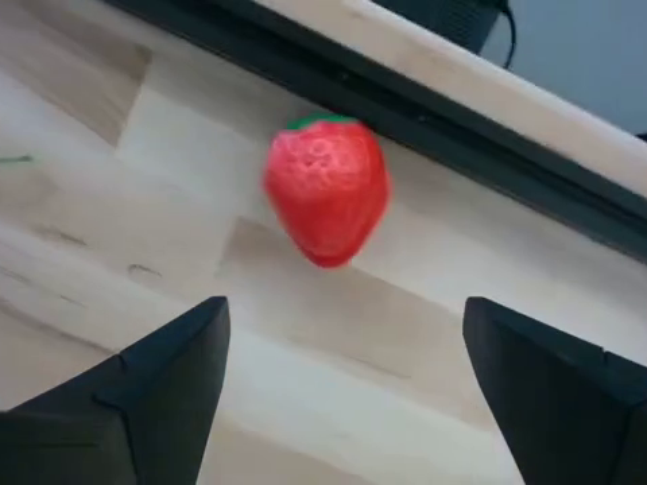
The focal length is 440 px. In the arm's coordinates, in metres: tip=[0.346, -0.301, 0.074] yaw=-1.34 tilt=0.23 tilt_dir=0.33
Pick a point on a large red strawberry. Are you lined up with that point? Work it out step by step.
Large red strawberry: at (326, 175)
Going straight down, the gripper lands at: (348, 260)
Gap right in the image ≈ -0.008 m
Gap up in the image ≈ 0.034 m
Image right, in the arm's axes = (cos(yaw), sin(yaw)) = (cos(-1.34), sin(-1.34)) = (0.229, -0.973)
Image up, in the arm's axes = (-sin(yaw), cos(yaw)) = (0.973, 0.229)
Move = gap right × image right + gap up × image up = -0.008 × (0.229, -0.973) + 0.034 × (0.973, 0.229) = (0.031, 0.016) m
Goal = tip + move = (0.346, -0.301) + (0.031, 0.016) = (0.377, -0.285) m
Length of the move = √(0.031² + 0.016²) = 0.035 m
Lined up (within 0.02 m)? 0.035 ≥ 0.02, so no
